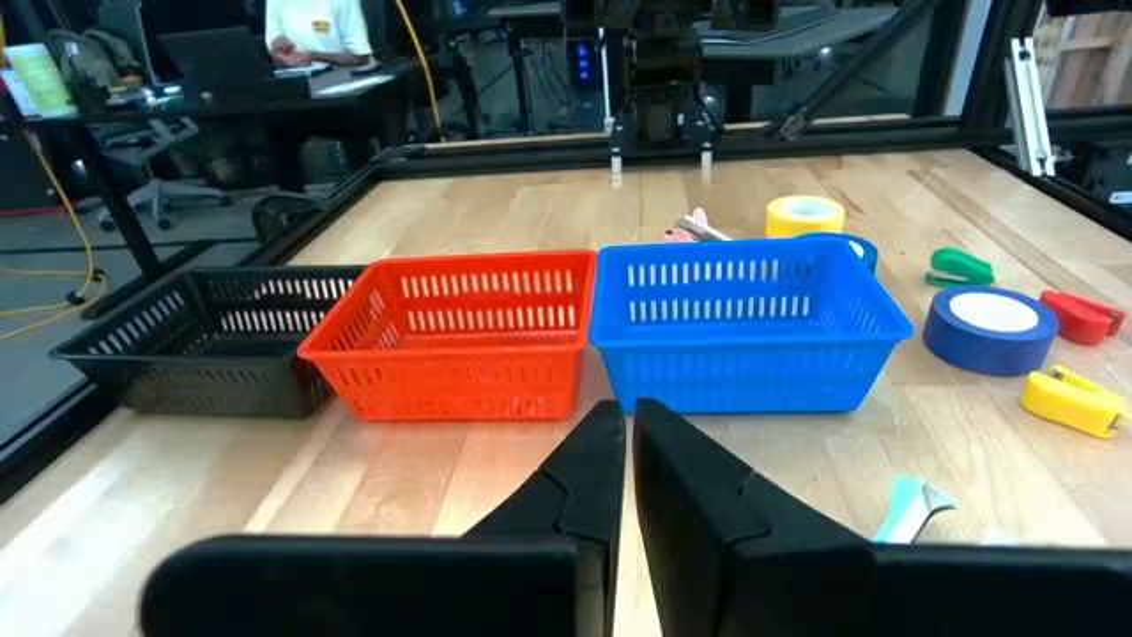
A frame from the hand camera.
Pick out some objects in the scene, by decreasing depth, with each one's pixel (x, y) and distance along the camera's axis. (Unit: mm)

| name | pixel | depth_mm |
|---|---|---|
| office chair | [130, 145] | 3157 |
| black laptop | [220, 61] | 1982 |
| black plastic basket | [225, 342] | 424 |
| red plastic basket | [478, 337] | 402 |
| green clamp | [952, 266] | 401 |
| blue plastic basket | [738, 326] | 382 |
| red clamp | [1083, 321] | 335 |
| blue tape roll | [979, 330] | 323 |
| yellow stapler | [1060, 395] | 285 |

